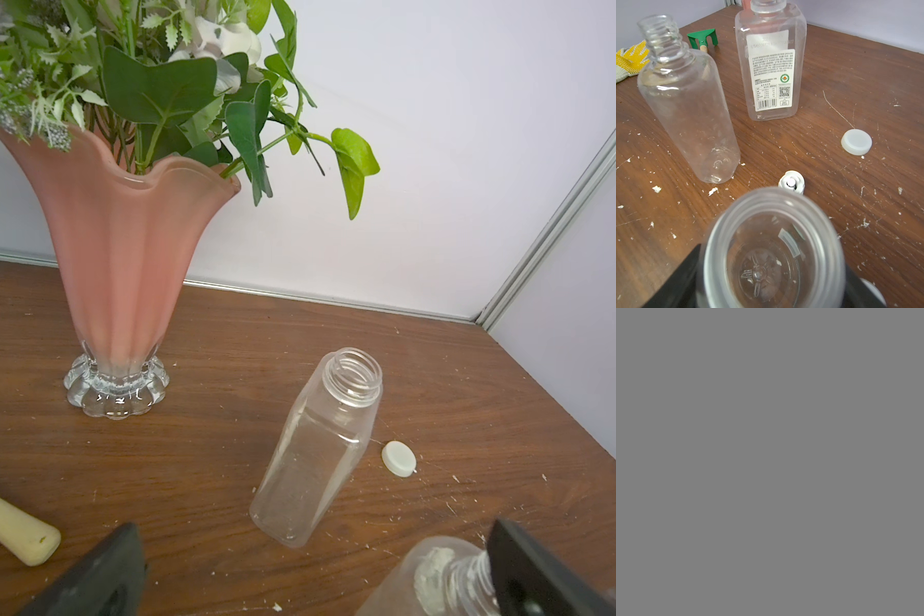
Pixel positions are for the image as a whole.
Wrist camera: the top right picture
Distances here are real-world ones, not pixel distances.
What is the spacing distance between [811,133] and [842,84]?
153mm

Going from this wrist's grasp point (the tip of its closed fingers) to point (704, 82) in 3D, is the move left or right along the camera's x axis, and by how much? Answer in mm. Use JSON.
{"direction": "left", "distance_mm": 51}

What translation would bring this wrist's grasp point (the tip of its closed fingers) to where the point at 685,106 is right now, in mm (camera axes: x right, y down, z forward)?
(-70, -91, 56)

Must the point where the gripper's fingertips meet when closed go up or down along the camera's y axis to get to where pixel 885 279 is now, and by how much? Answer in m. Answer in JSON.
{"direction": "down", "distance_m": 0.068}

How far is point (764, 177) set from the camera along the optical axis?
25.1 cm

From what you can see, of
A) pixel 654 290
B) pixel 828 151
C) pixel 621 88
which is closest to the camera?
pixel 654 290

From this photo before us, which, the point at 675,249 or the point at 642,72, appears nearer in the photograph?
the point at 642,72

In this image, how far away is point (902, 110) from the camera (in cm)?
33.1

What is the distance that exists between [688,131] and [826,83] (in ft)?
1.028

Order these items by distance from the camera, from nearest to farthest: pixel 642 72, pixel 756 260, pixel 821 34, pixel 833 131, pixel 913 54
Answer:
pixel 756 260 < pixel 642 72 < pixel 833 131 < pixel 913 54 < pixel 821 34

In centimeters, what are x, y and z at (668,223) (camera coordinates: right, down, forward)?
(-13.1, 8.4, 21.2)

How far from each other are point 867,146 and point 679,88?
26.1cm

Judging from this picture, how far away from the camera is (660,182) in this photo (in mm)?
244

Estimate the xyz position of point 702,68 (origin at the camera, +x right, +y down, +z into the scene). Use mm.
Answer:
(-60, -70, 146)

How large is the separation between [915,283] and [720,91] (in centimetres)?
26.4

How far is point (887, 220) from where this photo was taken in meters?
0.220

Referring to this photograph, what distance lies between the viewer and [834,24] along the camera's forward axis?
524 millimetres

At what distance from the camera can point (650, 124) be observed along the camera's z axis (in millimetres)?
312

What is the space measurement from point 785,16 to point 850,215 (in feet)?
0.784

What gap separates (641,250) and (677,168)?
0.107 metres

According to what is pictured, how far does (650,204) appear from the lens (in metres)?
0.225

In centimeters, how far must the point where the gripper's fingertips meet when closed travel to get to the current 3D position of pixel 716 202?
15.0

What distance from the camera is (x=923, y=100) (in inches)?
13.56

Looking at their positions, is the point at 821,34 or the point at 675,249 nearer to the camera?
the point at 675,249

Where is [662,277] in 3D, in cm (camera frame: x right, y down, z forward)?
(-11.9, 12.7, 17.9)

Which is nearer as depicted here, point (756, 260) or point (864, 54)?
point (756, 260)

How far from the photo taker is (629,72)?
39.8 cm
